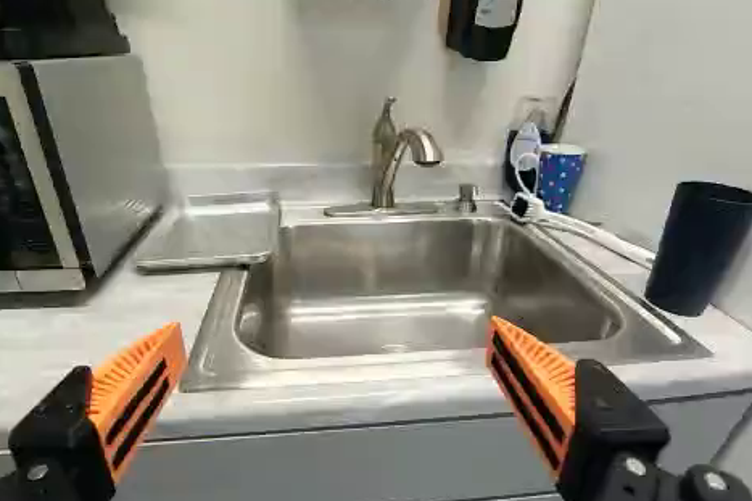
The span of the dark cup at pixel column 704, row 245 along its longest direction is 186 mm.
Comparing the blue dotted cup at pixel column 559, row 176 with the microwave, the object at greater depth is the blue dotted cup.
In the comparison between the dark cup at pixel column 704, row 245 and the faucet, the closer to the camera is the dark cup.
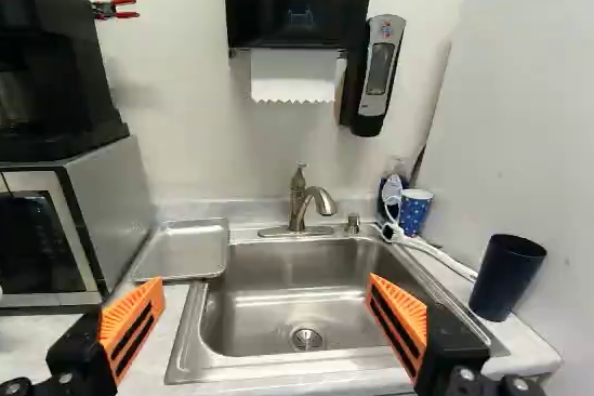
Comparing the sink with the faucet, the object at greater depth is the faucet.
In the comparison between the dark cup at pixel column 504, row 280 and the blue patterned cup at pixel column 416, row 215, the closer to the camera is the dark cup.
